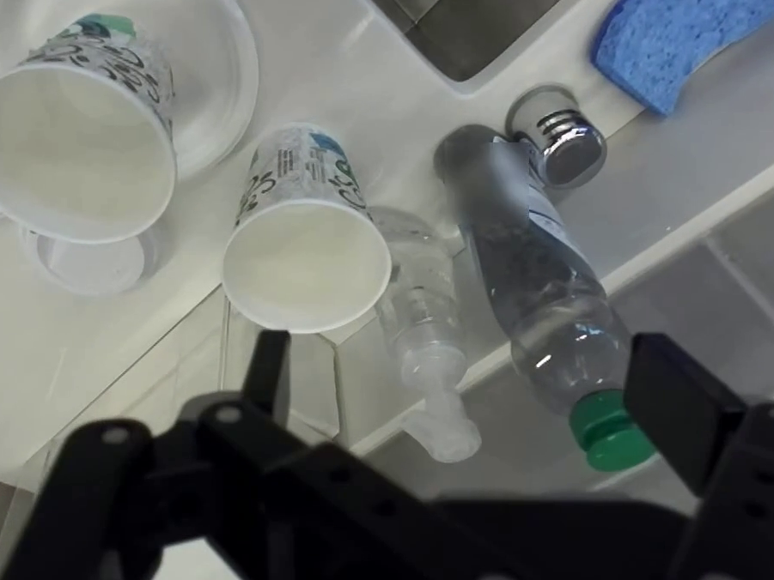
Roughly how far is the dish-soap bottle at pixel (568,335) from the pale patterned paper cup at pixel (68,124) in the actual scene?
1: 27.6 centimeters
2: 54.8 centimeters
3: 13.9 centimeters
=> 1
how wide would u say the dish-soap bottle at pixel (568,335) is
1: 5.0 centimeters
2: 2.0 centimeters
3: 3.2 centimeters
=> 1
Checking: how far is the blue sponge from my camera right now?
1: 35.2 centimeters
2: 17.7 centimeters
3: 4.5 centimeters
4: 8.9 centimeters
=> 1
